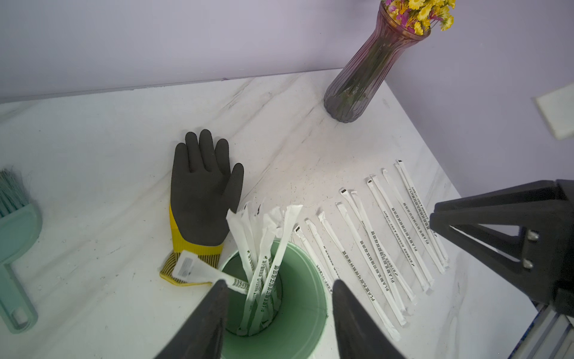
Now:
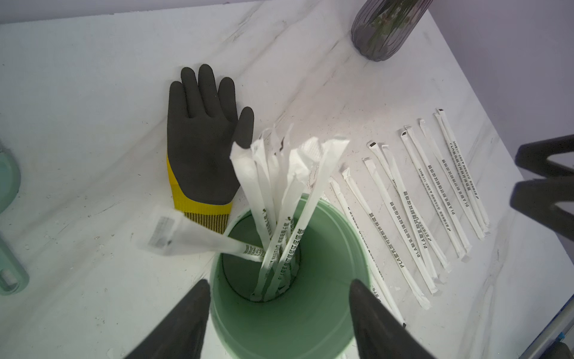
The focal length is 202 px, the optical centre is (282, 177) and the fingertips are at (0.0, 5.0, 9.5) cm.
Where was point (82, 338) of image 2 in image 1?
out of view
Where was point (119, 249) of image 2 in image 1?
[121, 288]
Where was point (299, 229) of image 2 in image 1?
[275, 265]
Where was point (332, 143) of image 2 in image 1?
[291, 207]
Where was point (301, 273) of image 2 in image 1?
[282, 308]
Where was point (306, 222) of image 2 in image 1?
[280, 260]
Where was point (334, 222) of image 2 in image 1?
[304, 260]
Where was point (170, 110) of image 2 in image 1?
[175, 166]
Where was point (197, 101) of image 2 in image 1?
[197, 159]
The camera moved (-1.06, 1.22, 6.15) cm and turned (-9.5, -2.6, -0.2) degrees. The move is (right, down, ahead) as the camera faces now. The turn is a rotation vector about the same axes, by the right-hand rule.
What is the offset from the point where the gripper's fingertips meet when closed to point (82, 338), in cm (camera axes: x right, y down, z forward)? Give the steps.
Match in image 1: out of view, so can't triangulate
Estimated depth ≈ 21.2 cm
Right of the camera ≈ -21.1 cm
Down from the camera ≈ 16.0 cm
Offset = (right, down, depth) - fingertips = (-21.1, 16.0, 21.2) - (0.0, 5.0, 9.5) = (-21.1, 11.0, 11.7) cm
Is that point where the fingertips would close? no
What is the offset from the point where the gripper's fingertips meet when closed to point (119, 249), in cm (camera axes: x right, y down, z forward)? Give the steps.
Match in image 1: (121, 288)
Lens distortion: small
Corrected for the turn = (121, 288) rotated by (9.5, 2.6, 0.2) degrees = (146, 244)
Disparity in x = 146 - 119 = 27 px
Pixels from centre = 146 - 282 = -136 px
Depth = (focal length × move right - pixels from centre × move ahead) / disparity = (202 × (-1.06) - (-136) × 6.15) / 27 = (-214.12 - (-836.4)) / 27 = 622.28 / 27 = 23.0 cm
Right of the camera ≈ -18.6 cm
Down from the camera ≈ 7.8 cm
Offset = (right, down, depth) - fingertips = (-18.6, 7.8, 23.0) - (0.0, 5.0, 9.5) = (-18.6, 2.8, 13.5) cm
Is that point where the fingertips would close? no
